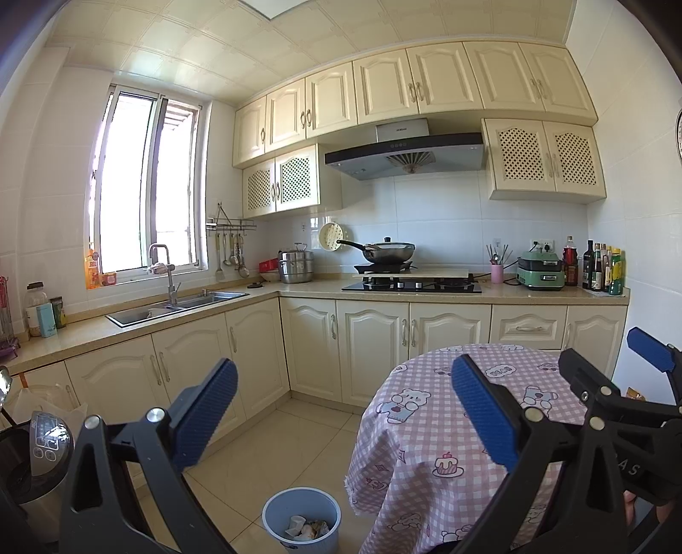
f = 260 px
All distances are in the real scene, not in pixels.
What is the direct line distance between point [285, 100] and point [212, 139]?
2.2 ft.
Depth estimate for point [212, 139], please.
5.6 ft.
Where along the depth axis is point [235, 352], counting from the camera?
4.3 ft.
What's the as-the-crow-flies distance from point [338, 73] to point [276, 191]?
3.3 ft.
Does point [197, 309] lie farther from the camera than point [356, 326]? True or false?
False.
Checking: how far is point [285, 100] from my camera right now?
5.2 ft.
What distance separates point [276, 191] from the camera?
6.2 ft.
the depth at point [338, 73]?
4.5 ft.
